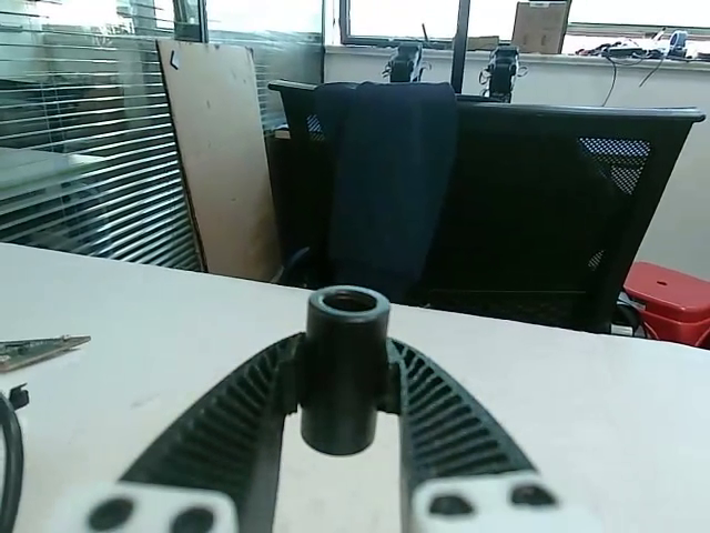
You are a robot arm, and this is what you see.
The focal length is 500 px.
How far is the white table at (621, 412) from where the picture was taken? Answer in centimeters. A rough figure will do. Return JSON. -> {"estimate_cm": 33}
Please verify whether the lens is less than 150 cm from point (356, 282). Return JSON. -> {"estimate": true}
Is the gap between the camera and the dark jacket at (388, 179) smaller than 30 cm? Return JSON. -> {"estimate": false}
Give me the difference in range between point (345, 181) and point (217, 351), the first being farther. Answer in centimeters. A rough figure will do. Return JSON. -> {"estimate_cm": 30}
